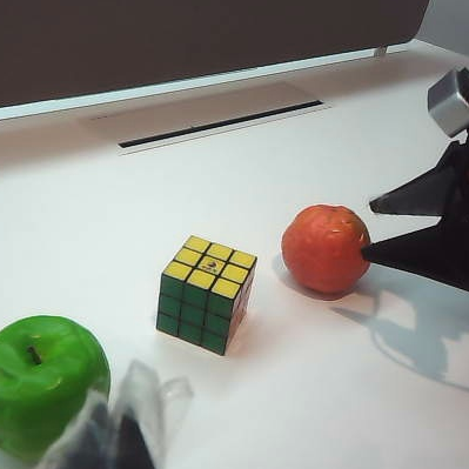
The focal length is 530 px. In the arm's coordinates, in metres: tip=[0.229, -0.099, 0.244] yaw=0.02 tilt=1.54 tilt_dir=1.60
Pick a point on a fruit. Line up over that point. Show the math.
Fruit: pixel (325, 239)
Going straight down, the gripper lands: below the image
Error right in the image ≈ 0.143 m
Error up in the image ≈ 0.313 m
Image right, in the arm's axes = (cos(yaw), sin(yaw)) = (cos(0.02), sin(0.02)) = (1.000, 0.020)
Image up, in the arm's axes = (-sin(yaw), cos(yaw)) = (-0.020, 1.000)
Move = error right × image right + error up × image up = 0.143 × (1.000, 0.020) + 0.313 × (-0.020, 1.000) = (0.137, 0.316) m
Goal = tip + move = (0.229, -0.099) + (0.137, 0.316) = (0.366, 0.217) m
Distance to move = √(0.137² + 0.316²) = 0.344 m
Lined up to begin with (within 0.02 m)? 0.344 ≥ 0.02, so no
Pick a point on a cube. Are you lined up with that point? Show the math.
Cube: pixel (205, 288)
Going straight down, the gripper lands: below the image
Error right in the image ≈ 0.039 m
Error up in the image ≈ 0.235 m
Image right, in the arm's axes = (cos(yaw), sin(yaw)) = (cos(0.02), sin(0.02)) = (1.000, 0.020)
Image up, in the arm's axes = (-sin(yaw), cos(yaw)) = (-0.020, 1.000)
Move = error right × image right + error up × image up = 0.039 × (1.000, 0.020) + 0.235 × (-0.020, 1.000) = (0.034, 0.236) m
Goal = tip + move = (0.229, -0.099) + (0.034, 0.236) = (0.263, 0.137) m
Distance to move = √(0.034² + 0.236²) = 0.238 m
Lined up (within 0.02 m)? 0.238 ≥ 0.02, so no
